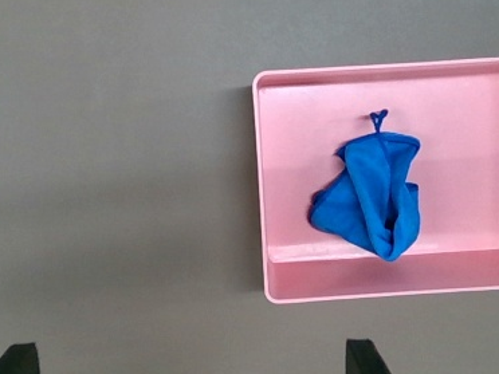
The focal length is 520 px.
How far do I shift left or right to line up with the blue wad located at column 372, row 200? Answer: 6.8 in to the right
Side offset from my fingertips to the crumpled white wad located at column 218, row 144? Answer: I can't see the crumpled white wad here.
